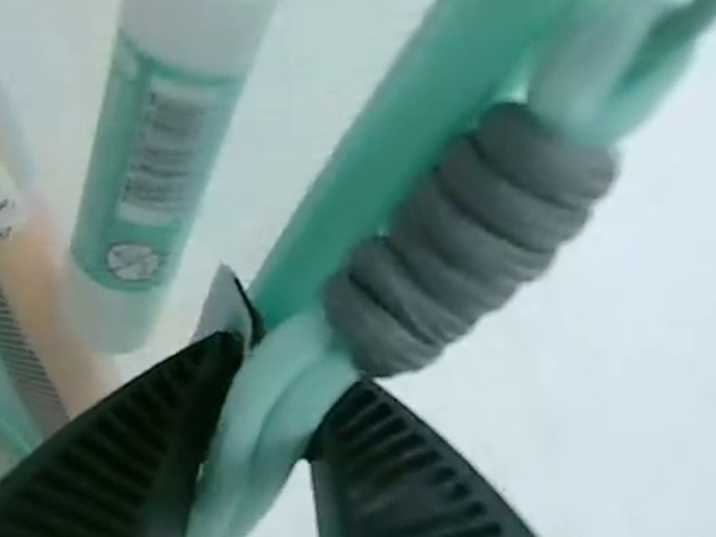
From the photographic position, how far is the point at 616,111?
0.297 ft

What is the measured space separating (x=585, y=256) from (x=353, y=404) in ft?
0.67

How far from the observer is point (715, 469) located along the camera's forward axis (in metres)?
0.27

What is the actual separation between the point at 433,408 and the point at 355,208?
5.90 inches

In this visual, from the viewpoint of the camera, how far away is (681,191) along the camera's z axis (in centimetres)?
33.4

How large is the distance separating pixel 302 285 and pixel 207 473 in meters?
0.03

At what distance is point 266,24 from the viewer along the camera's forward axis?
0.963 ft

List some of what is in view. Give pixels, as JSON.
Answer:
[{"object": "glue stick", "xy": [159, 128]}]

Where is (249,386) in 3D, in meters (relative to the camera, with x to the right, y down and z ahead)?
(-0.016, 0.017, 0.111)

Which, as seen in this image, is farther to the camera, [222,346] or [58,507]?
[222,346]

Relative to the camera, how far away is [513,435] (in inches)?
9.82

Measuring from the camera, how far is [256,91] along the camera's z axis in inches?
11.23

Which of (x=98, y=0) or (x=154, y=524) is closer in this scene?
(x=154, y=524)

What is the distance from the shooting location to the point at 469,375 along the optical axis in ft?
0.84

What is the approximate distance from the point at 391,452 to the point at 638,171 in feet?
0.86

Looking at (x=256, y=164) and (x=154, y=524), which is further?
(x=256, y=164)

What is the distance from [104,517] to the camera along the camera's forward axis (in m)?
0.09

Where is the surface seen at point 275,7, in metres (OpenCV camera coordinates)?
(-0.033, -0.105, 0.305)
